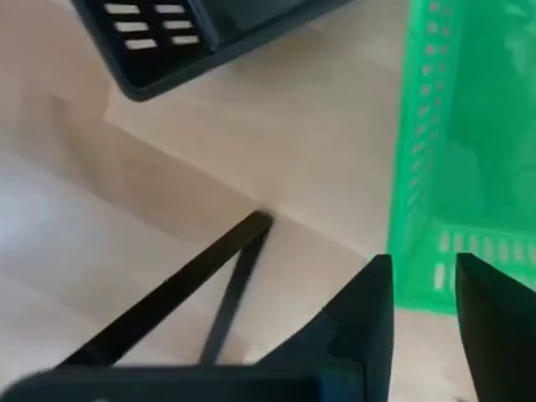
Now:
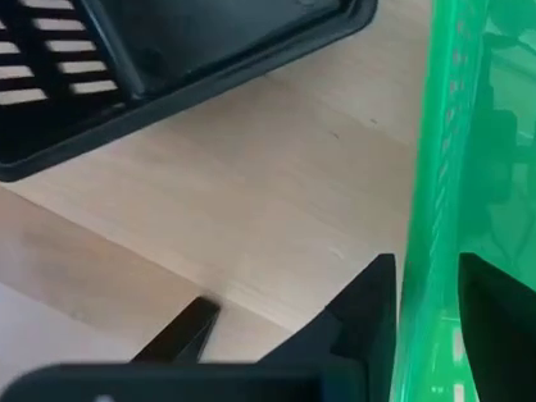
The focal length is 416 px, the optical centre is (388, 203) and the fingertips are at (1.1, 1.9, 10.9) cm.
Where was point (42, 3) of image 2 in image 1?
out of view
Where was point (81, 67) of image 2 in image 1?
[177, 24]
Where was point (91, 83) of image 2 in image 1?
[184, 37]
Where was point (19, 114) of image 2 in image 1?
[142, 56]
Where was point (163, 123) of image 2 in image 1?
[230, 69]
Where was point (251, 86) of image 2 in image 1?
[294, 35]
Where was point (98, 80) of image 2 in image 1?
[187, 34]
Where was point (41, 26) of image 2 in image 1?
out of view
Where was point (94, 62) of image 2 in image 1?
[184, 21]
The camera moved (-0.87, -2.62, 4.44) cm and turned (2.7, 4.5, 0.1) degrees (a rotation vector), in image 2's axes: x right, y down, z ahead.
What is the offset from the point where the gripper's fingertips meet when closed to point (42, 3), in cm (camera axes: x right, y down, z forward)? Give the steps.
In image 1: out of view, so can't triangulate
Estimated depth ≈ 12.8 cm
Right of the camera ≈ -10.8 cm
Down from the camera ≈ -6.2 cm
Offset = (right, down, depth) - fingertips = (-10.8, -6.2, 12.8) - (1.1, 1.9, 10.9) = (-11.9, -8.1, 1.9) cm
Would the fingertips close on that exact spot? no
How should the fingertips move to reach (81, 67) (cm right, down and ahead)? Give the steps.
In image 1: (177, 24)
Lens distortion: small
Corrected for the turn = (177, 24) rotated by (-2.7, -4.5, -0.1) degrees = (138, 40)
Shift in x = 138 - 81 = 57 px
Pixels from centre = 138 - 388 = -250 px
Depth = (focal length × move right - pixels from centre × move ahead) / shift = (416 × (-0.87) - (-250) × 4.44) / 57 = (-361.92 - (-1110)) / 57 = 748.08 / 57 = 13.1 cm
Right of the camera = (x - centre x) × depth / focal length = (81 - 388) × 13.1 / 416 = -9.7 cm
Down from the camera = (y - centre y) × depth / focal length = (67 - 203) × 13.1 / 416 = -4.3 cm
Offset = (right, down, depth) - fingertips = (-9.7, -4.3, 13.1) - (1.1, 1.9, 10.9) = (-10.8, -6.2, 2.2) cm
Would the fingertips close on that exact spot? no
